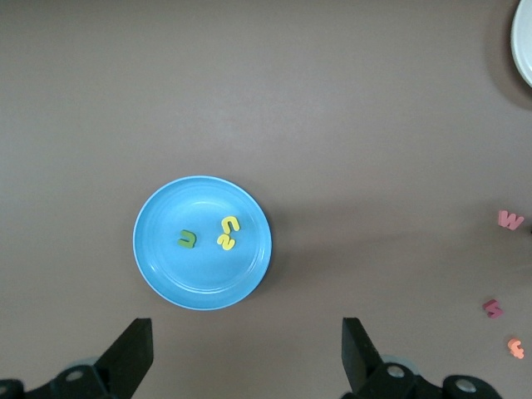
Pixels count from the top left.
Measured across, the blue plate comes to twenty centimetres.
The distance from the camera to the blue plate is forty-eight centimetres.
